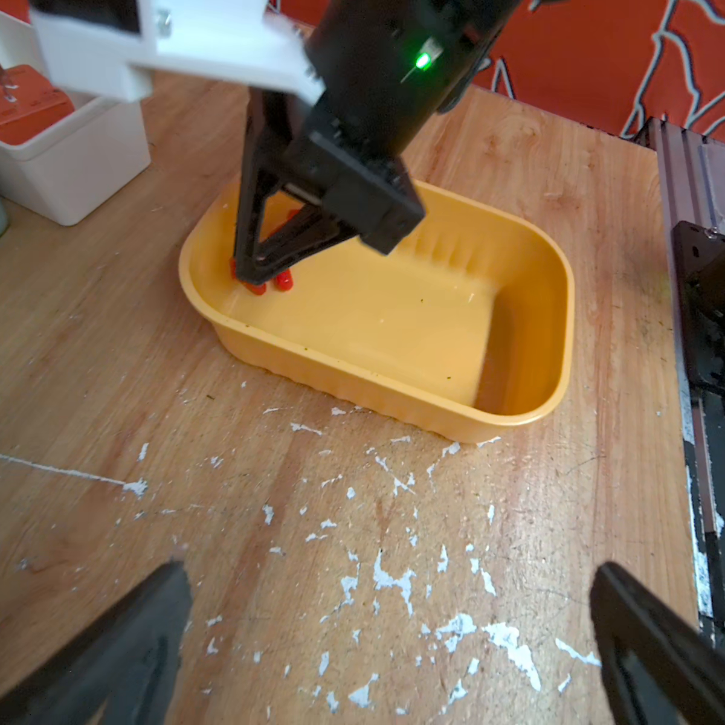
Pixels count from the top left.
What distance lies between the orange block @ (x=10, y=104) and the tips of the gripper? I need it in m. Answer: 0.379
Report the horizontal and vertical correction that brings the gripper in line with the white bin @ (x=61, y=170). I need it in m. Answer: 0.225 to the left; 0.065 up
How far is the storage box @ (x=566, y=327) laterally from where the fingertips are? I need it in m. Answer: 0.118 to the right
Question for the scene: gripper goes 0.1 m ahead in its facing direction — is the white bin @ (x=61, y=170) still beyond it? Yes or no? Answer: yes
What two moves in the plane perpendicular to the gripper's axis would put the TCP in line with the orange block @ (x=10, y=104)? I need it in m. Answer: 0.258 to the left; 0.103 up
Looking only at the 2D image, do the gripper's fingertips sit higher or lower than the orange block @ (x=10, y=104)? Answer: lower
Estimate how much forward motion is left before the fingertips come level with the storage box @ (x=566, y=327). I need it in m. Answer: 0.180
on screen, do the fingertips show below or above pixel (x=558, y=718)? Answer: above
